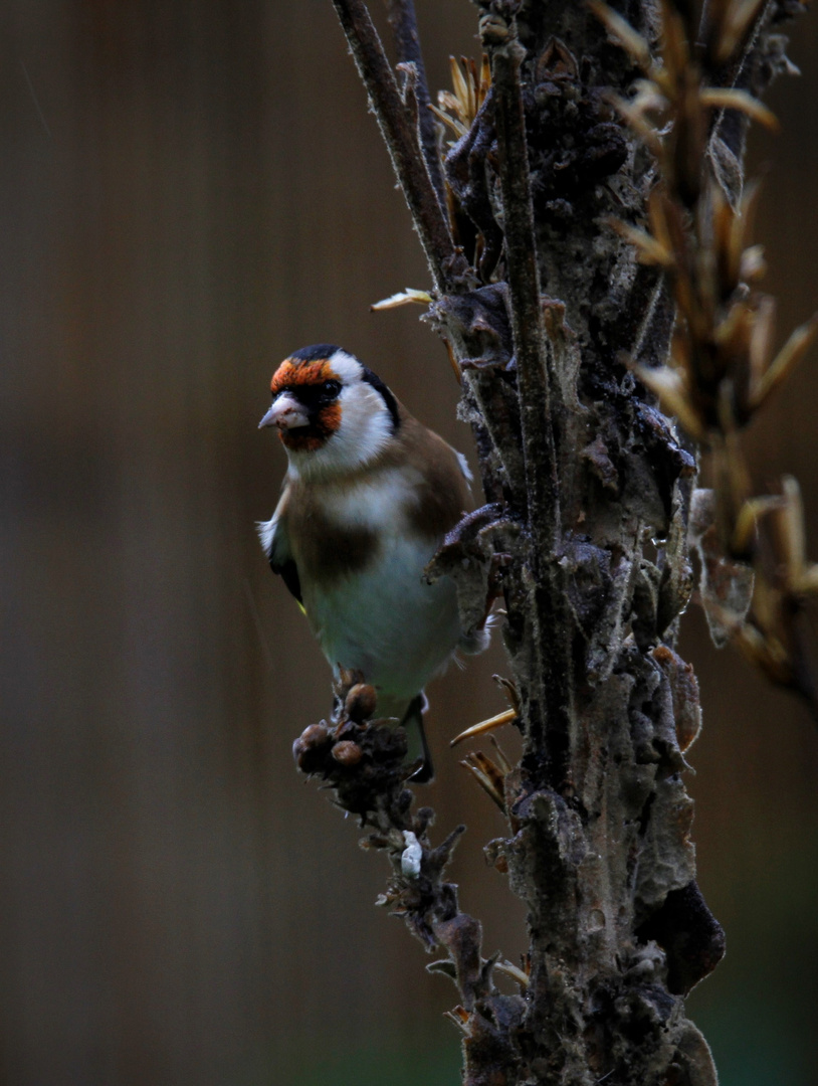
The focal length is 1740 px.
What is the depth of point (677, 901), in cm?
25.6
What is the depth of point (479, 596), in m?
0.263
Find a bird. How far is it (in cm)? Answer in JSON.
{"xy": [368, 529], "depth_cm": 39.3}
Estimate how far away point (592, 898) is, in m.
0.251
